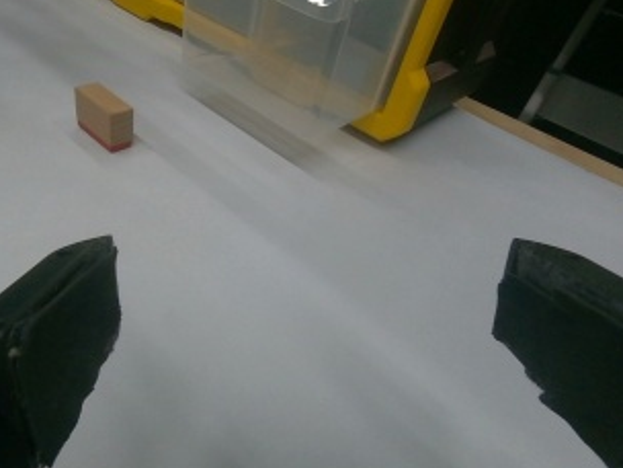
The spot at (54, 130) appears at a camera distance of 241 millimetres.
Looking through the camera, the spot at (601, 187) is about 353 millimetres away.
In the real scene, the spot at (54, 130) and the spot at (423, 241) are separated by 217 millimetres, point to point.
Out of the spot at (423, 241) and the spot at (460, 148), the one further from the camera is the spot at (460, 148).
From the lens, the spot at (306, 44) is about 223 millimetres away.
